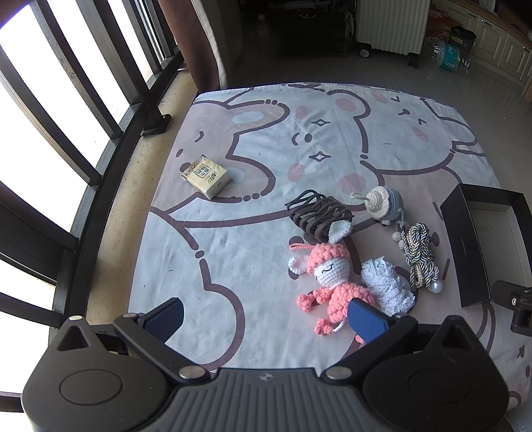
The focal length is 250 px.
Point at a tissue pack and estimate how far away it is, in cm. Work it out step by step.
Location: (206, 175)
Opposite edges: (196, 188), (217, 163)
Apparent span = sqrt((217 - 196)^2 + (188 - 163)^2) = 33 px
True span: about 5.4 cm
Depth = focal length * true span / apparent span = 250 * 5.4 / 33 = 40.9 cm
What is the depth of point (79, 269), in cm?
33.2
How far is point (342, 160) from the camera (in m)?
0.401
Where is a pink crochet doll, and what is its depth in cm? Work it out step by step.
Location: (328, 279)
Opposite edges: (317, 244), (342, 325)
Apparent span = sqrt((342 - 317)^2 + (325 - 244)^2) = 85 px
True span: about 10.4 cm
Depth = focal length * true span / apparent span = 250 * 10.4 / 85 = 30.6 cm
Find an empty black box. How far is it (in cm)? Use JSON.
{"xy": [464, 242], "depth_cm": 28.1}
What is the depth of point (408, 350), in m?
0.077
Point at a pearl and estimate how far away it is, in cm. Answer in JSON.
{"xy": [419, 257], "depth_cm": 28.3}
